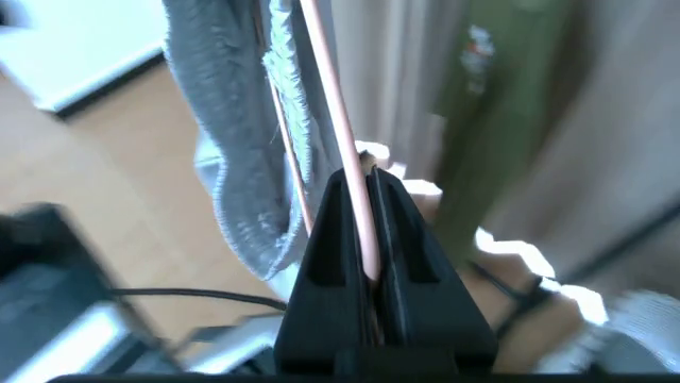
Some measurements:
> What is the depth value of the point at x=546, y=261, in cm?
It's 102.8 centimeters away.
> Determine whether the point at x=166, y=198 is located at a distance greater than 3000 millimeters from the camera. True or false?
False
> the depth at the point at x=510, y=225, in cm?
Around 102.0 centimeters.
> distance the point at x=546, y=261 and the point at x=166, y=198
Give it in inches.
Just about 53.1 inches.
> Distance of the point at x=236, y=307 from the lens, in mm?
Looks like 1099 millimeters.
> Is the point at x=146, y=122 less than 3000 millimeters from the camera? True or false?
True
